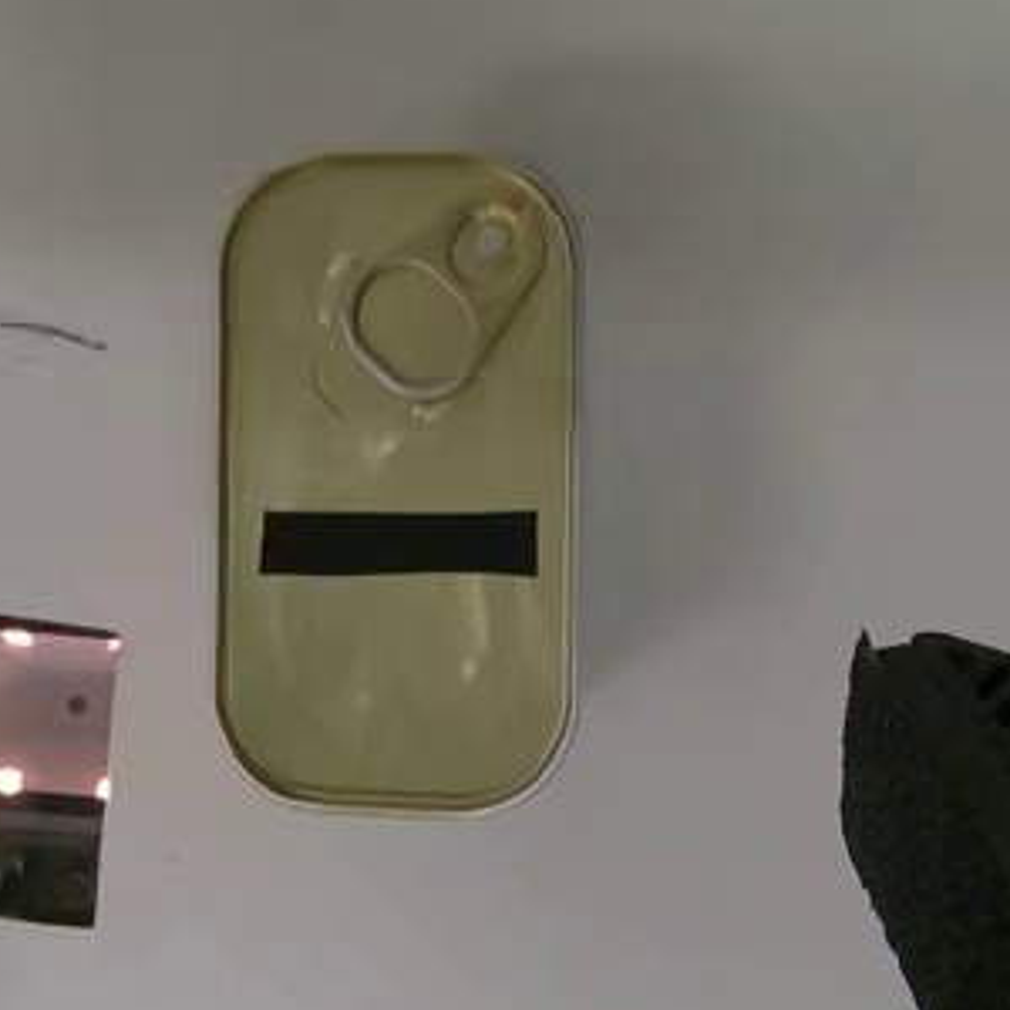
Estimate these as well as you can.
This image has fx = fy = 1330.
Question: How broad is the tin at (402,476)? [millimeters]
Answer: Around 55 mm.

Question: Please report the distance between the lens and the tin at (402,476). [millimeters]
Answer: Around 204 mm.

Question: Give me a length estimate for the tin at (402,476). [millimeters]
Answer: Around 100 mm.

